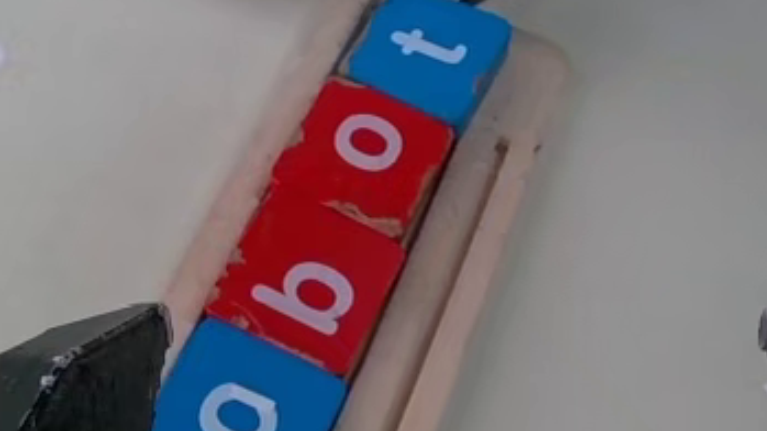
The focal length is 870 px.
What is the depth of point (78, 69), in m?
0.194
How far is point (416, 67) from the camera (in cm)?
20.0
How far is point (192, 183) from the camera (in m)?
0.186
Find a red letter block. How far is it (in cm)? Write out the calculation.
Location: (368, 159)
Edge pixels: (303, 126), (431, 185)
Span in pixels = sqrt((431 - 303)**2 + (185 - 126)**2) = 141 px
True span ~ 3.1 cm
Distance = focal length * true span / span in pixels = 870 * 3.1 / 141 = 19.1 cm
